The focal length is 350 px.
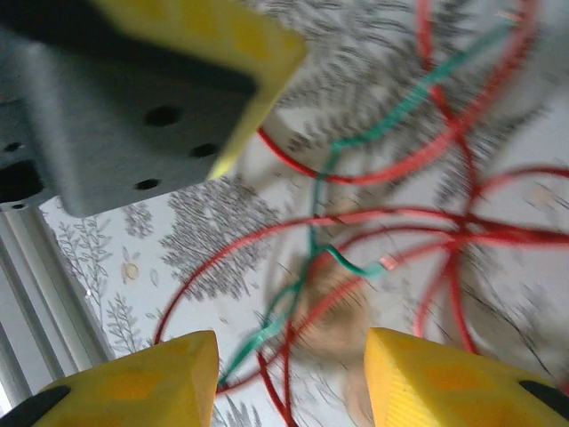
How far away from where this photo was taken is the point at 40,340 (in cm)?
20.0

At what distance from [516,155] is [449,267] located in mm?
46

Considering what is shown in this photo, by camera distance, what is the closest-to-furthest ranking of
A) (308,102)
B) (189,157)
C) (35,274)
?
(189,157)
(308,102)
(35,274)

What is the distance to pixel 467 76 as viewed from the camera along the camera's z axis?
0.416 ft

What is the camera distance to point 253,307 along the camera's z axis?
0.509ft

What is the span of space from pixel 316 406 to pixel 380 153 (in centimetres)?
10.8

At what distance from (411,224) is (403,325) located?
0.129 feet

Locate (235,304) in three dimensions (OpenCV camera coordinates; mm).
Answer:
(-24, 42, 158)

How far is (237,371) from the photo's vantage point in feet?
0.518

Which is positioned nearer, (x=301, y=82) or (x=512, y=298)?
(x=512, y=298)

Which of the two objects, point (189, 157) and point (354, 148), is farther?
point (354, 148)

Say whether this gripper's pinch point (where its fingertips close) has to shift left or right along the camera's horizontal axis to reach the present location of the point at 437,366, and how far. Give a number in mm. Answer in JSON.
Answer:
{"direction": "right", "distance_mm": 30}

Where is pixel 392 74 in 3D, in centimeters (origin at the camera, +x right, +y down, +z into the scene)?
(4.1, -5.4, 13.5)

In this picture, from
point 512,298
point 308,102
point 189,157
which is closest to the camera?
point 189,157

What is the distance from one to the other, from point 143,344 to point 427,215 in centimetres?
14.9

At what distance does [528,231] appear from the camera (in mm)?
121

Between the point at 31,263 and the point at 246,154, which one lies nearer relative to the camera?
the point at 246,154

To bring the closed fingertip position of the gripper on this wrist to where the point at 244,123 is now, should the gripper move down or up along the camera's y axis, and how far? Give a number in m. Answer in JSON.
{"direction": "up", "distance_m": 0.054}

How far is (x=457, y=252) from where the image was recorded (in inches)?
5.05

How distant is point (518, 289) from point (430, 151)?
58 mm

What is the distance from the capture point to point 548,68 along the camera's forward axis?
0.389 ft

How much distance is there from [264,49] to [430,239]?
95 mm

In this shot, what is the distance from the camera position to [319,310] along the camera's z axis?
0.145 m

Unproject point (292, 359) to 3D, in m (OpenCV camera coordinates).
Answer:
(0.002, 0.063, 0.150)

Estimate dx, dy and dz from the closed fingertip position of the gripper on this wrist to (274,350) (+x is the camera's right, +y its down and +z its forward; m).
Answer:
(-0.007, 0.025, 0.059)

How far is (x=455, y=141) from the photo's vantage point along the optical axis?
0.421 ft

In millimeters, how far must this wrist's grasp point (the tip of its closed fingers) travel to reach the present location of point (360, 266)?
56
